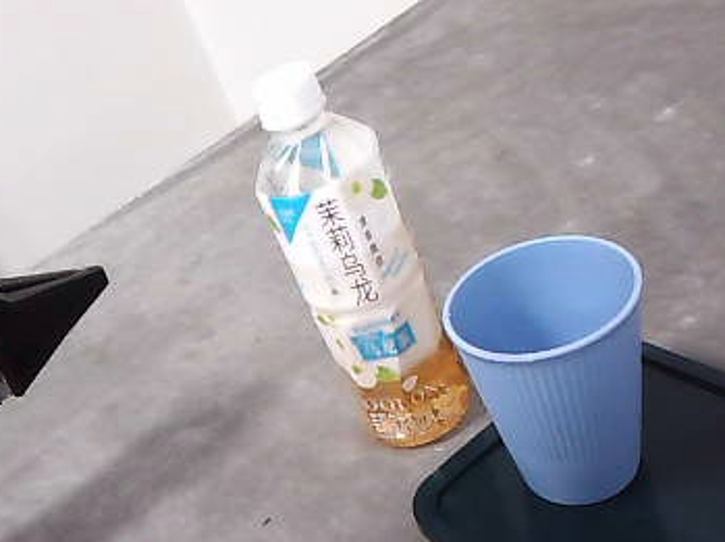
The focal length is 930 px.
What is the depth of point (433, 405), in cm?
49.2
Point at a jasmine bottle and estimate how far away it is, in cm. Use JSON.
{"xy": [360, 291], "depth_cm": 43.4}
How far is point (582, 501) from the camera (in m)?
0.44
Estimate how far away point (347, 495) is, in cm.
50.7
